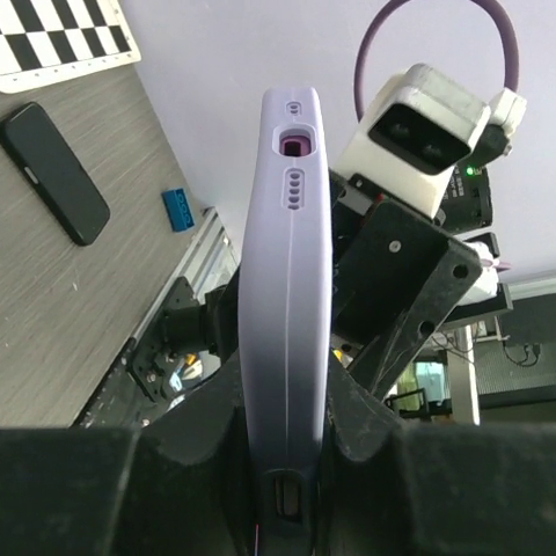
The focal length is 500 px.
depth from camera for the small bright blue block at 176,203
76.3 centimeters
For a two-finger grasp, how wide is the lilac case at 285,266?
1.3 centimeters
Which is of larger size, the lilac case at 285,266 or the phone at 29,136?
the phone
